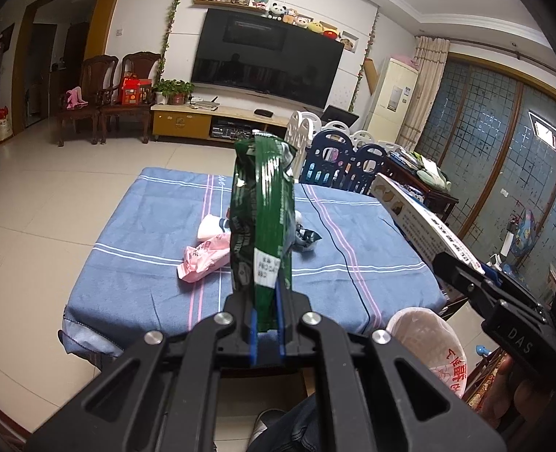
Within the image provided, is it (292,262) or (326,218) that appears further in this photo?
(326,218)

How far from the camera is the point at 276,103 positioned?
2454mm

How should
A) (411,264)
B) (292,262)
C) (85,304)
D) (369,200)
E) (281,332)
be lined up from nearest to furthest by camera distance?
(281,332) < (85,304) < (292,262) < (411,264) < (369,200)

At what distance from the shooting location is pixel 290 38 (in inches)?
76.00

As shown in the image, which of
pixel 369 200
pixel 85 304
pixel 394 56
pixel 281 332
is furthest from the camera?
pixel 394 56

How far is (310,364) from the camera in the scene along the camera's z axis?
0.215ft

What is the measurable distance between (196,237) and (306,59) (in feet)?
8.729

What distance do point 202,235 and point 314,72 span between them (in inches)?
105.96

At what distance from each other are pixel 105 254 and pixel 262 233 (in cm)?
41.7

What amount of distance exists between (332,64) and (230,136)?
62.36 inches

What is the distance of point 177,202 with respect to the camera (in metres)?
0.542

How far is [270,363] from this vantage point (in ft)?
1.286

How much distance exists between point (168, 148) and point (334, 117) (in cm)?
200.4

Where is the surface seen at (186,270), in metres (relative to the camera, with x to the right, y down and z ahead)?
(-0.156, 0.077, 0.359)

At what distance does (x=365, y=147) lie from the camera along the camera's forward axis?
1622 mm

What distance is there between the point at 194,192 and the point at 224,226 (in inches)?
8.12

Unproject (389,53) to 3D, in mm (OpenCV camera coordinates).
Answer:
(1623, -2406, 2190)

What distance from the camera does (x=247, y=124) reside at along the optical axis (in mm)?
2219

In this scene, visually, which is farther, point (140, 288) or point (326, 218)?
point (326, 218)

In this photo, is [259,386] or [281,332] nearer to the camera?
[281,332]

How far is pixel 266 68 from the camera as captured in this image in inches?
84.18

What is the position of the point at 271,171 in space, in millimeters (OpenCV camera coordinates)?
(-3, -25, 103)

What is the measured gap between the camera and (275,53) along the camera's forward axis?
6.684 ft
